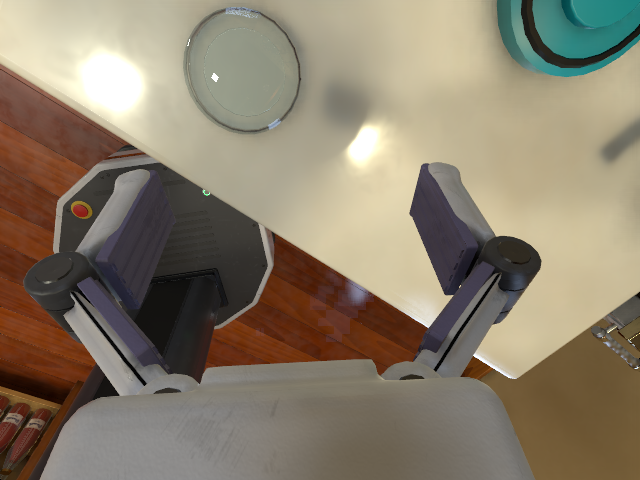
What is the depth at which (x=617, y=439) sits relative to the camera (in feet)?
3.42

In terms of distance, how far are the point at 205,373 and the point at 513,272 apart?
7.8 cm

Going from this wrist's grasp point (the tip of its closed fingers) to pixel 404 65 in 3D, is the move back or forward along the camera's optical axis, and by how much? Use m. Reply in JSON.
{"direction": "forward", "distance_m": 0.139}

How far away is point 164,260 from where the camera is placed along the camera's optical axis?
928mm

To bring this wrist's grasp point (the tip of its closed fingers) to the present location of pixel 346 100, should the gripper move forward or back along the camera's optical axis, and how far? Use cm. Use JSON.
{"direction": "forward", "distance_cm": 14.8}

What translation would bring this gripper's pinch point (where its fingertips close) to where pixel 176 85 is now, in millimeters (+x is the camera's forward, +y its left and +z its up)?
(130, 101, 101)

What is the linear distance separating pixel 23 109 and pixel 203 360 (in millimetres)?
855

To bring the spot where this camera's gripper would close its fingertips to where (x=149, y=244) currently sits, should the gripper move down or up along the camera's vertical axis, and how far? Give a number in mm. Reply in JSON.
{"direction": "down", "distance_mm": 21}

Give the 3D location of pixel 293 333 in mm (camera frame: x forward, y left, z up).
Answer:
(1450, 112, -396)

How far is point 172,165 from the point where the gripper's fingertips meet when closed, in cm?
20.4

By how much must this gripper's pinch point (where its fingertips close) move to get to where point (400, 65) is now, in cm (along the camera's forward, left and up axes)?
(13.9, -7.5, 12.0)

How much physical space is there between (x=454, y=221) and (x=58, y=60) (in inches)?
11.83

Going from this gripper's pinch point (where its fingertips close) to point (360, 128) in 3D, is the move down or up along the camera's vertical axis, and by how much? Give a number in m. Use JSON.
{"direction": "up", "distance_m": 0.077}

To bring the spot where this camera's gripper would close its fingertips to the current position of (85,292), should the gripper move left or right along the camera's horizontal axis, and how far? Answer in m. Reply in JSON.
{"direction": "left", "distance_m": 0.048}

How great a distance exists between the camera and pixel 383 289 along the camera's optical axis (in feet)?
1.26

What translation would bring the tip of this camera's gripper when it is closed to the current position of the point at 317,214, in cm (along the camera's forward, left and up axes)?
(19.7, -0.8, 0.6)

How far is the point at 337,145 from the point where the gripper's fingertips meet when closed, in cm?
17.9

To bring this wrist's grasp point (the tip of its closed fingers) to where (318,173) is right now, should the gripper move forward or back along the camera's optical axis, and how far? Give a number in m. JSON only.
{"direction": "forward", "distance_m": 0.176}

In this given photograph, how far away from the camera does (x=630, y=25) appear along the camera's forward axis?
0.25 m

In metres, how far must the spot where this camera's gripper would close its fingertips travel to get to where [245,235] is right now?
0.80
